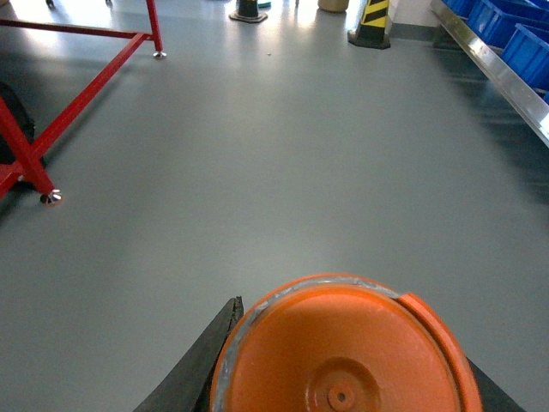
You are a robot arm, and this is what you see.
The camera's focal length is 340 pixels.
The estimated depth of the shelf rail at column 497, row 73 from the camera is 1.80 m.
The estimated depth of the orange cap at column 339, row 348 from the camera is 0.06 m.
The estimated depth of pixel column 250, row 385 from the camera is 0.06 m.
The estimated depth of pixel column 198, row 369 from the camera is 0.07 m.
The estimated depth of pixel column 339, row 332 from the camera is 0.07 m.
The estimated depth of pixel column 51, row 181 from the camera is 1.34 m.
